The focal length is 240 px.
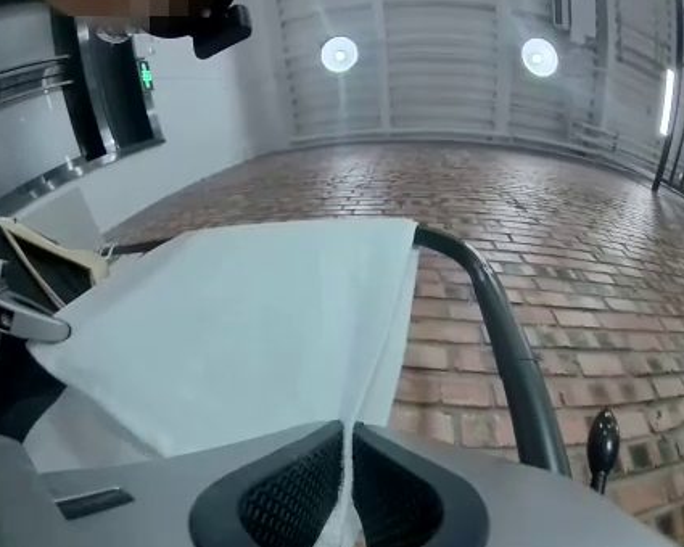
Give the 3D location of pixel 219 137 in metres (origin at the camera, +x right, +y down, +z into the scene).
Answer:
(-1.621, -1.830, 2.884)

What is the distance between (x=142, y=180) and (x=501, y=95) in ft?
16.239

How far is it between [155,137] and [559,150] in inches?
215.00

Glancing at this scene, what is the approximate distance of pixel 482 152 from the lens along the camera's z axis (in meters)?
2.303

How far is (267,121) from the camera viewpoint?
3.782m

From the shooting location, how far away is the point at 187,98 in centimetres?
228.3

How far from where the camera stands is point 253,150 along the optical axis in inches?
141.41

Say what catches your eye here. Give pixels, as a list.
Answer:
- cloth (256,325)

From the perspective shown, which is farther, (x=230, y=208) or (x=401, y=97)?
(x=401, y=97)

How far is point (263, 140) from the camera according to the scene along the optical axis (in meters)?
3.782

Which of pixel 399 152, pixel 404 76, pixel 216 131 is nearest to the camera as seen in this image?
pixel 399 152

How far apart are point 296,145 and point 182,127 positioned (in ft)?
6.677

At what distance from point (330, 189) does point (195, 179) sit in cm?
222.0

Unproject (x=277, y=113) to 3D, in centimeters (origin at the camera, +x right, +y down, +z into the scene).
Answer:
(-110.9, -276.2, 378.3)

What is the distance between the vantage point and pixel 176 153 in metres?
2.295

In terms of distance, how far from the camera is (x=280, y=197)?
129.5cm

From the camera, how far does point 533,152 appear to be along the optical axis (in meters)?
2.606

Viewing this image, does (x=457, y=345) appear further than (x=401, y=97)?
No
